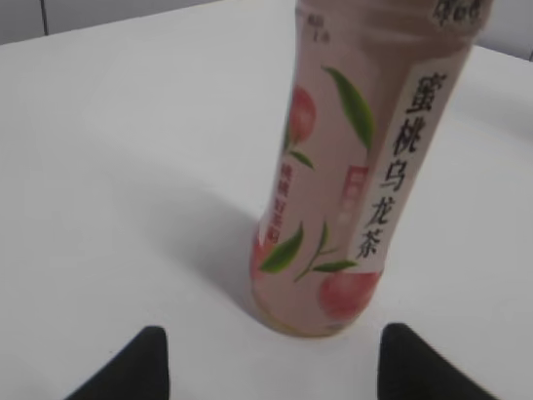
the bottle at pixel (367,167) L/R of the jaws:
right
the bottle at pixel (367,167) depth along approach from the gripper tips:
0.07 meters
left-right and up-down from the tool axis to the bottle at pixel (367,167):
right: 0.03 meters; up: 0.03 meters
